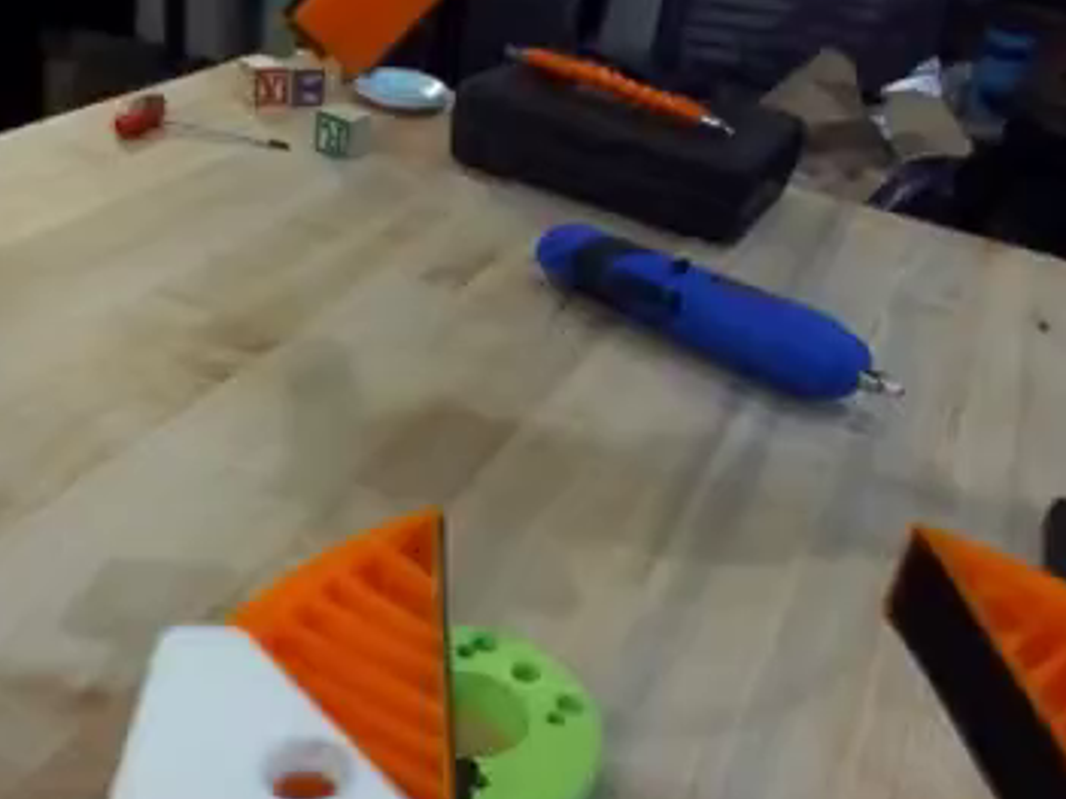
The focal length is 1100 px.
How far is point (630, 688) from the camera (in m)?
0.408
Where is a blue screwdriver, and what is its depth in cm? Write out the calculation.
Pixel: (727, 320)
Endpoints: (538, 243), (897, 391)
Span in the image = √((897 - 538)² + (391 - 243)²) = 388 px
Actual span ≈ 22.3 cm
Depth = focal length · actual span / span in the image = 1100 · 22.3 / 388 = 63.2 cm
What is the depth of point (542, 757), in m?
0.348
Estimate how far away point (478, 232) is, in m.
0.741
